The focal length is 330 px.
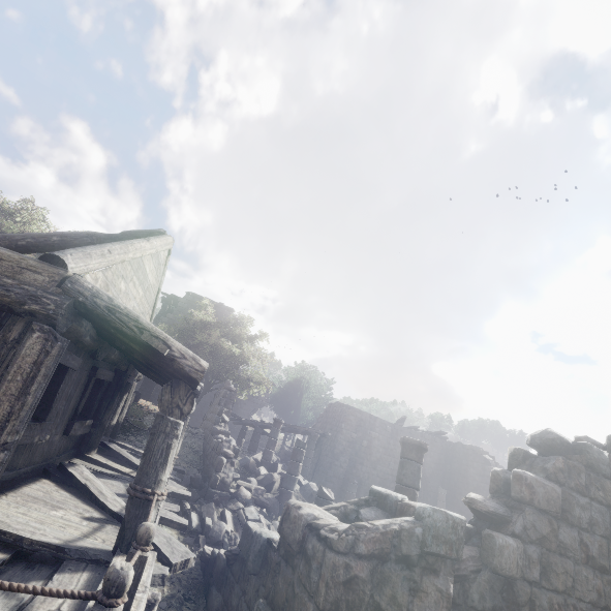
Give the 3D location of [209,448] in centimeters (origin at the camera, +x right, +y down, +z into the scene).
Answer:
(-406, 606, 1390)

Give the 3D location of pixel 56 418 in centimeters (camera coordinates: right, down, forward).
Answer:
(-461, 210, 611)

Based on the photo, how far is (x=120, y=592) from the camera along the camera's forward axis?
2270 millimetres

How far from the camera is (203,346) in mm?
19838

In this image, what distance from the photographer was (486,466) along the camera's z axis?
23.6 metres

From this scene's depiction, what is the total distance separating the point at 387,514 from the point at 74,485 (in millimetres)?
5608

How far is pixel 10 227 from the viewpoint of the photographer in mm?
17796

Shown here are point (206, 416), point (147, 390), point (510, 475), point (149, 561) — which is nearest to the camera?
point (149, 561)

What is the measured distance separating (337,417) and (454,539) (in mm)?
22585

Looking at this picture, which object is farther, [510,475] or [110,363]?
[110,363]

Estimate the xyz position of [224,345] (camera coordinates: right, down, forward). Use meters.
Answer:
(-4.68, 2.38, 19.15)

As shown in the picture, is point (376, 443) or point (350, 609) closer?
point (350, 609)

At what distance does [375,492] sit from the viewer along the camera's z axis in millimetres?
4404

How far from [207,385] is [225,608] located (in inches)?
615

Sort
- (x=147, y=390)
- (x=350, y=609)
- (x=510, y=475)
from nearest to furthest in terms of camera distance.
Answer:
(x=350, y=609)
(x=510, y=475)
(x=147, y=390)

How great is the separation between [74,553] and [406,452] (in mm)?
5934

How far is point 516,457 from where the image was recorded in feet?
16.9

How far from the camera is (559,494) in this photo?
4447mm

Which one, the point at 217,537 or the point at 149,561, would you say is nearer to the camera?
the point at 149,561

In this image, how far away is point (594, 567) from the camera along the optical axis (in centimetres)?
435

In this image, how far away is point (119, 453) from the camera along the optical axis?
9.68 meters

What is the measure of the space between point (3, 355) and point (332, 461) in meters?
22.1

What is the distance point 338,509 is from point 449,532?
1.35 meters
